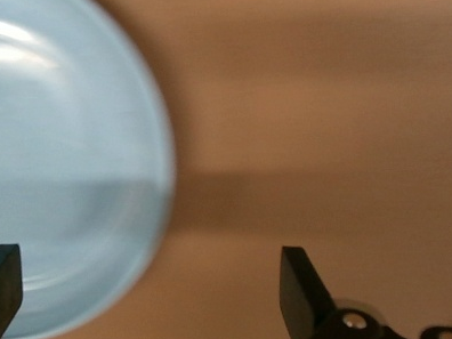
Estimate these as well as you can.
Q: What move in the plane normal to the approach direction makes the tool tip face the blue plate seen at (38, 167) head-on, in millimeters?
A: 62 mm to the left, 24 mm up
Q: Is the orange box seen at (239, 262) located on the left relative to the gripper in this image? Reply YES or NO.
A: not visible
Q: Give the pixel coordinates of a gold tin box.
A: not in frame
